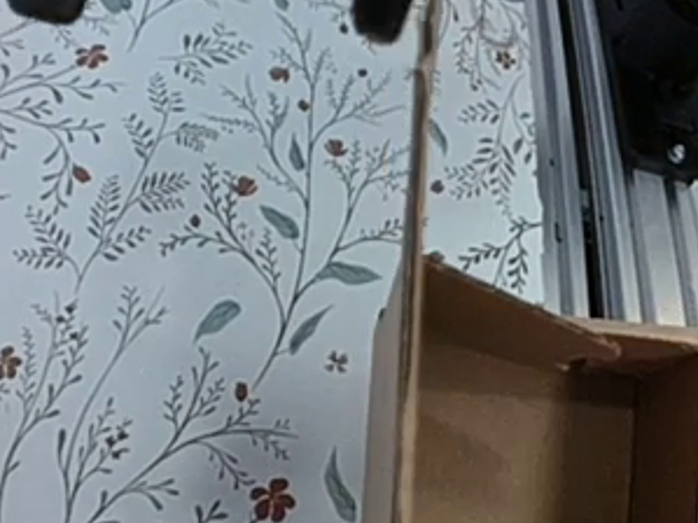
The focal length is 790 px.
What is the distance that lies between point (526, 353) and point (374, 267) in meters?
0.139

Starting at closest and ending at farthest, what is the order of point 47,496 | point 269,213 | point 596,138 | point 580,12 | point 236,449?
point 47,496 → point 236,449 → point 269,213 → point 596,138 → point 580,12

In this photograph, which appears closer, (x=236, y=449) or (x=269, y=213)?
(x=236, y=449)

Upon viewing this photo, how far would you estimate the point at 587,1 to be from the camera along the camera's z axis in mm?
546

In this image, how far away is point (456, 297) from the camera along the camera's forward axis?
0.220 metres

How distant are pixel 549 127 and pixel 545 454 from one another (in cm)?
26.1

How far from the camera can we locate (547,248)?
1.349 feet

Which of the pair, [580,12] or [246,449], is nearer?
[246,449]

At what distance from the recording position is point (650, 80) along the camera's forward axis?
492 millimetres

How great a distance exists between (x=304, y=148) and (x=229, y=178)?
0.149ft

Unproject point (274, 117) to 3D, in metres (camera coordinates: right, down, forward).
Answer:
(-0.040, -0.075, 0.412)

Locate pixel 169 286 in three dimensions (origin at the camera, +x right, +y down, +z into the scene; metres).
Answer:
(-0.080, 0.011, 0.348)

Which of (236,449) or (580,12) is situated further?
(580,12)

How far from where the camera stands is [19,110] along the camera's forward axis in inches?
14.75

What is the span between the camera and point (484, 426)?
250 millimetres

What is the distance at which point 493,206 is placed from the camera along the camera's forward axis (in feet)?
1.372

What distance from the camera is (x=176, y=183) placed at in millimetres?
376

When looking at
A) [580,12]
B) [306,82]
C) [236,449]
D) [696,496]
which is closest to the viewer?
[696,496]

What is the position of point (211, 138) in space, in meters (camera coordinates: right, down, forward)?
(-0.070, -0.061, 0.395)

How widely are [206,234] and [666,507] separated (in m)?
0.231

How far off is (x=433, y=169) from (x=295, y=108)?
8.1 cm

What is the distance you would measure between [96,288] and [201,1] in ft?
0.654

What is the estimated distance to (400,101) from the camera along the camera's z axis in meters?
0.442
